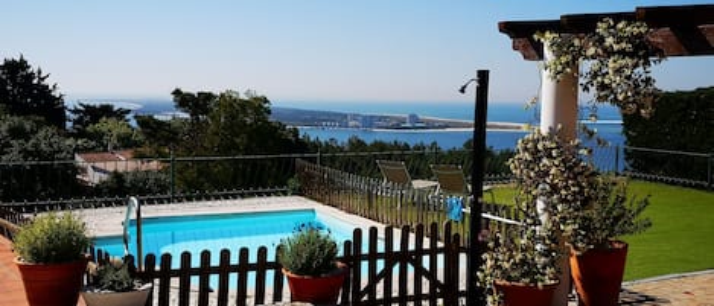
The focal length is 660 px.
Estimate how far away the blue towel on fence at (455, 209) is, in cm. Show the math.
Edges: (454, 195), (454, 221)
True size ~ 38.3 cm
Size in pixels = 221 - 195 = 26 px
Depth = focal length * true size / size in pixels = 660 * 38.3 / 26 = 972.2 cm
